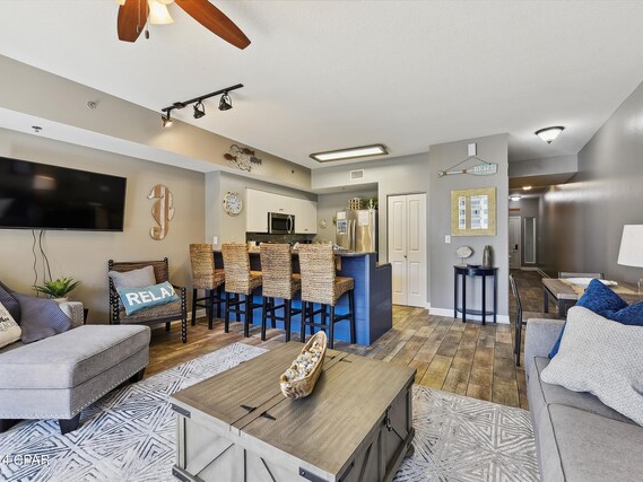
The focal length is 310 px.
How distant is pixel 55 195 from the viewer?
3169 mm

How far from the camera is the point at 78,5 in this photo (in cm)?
193

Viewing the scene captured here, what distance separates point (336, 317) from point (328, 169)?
11.8 ft

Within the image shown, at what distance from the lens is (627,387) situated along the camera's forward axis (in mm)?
1194

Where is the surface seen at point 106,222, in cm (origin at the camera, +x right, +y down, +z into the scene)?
(-248, -21, 360)

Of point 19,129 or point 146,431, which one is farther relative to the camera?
point 19,129

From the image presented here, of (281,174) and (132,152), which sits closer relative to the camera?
(132,152)

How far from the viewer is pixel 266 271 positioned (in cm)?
356

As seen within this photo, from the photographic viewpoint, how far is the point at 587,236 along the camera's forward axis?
14.6ft

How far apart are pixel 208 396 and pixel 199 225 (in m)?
3.83

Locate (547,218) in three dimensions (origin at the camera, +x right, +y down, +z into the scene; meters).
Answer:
(6.49, -0.65, 8.60)

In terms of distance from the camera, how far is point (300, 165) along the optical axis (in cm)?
600

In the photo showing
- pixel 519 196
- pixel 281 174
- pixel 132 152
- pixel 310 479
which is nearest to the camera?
pixel 310 479

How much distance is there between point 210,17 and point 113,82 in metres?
1.87

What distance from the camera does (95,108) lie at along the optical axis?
10.1 feet

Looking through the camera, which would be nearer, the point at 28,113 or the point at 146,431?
the point at 146,431

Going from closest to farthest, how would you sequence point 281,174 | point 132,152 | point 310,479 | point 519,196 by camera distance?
point 310,479
point 132,152
point 281,174
point 519,196

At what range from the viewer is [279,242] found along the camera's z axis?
6.25 metres

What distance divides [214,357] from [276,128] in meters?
2.83

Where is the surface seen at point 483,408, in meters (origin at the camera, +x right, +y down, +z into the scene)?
(1.12, 1.16, 2.09)

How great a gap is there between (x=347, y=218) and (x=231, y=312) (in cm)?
288

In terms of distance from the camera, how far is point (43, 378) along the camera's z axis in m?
1.86

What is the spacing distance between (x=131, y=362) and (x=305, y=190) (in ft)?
14.9
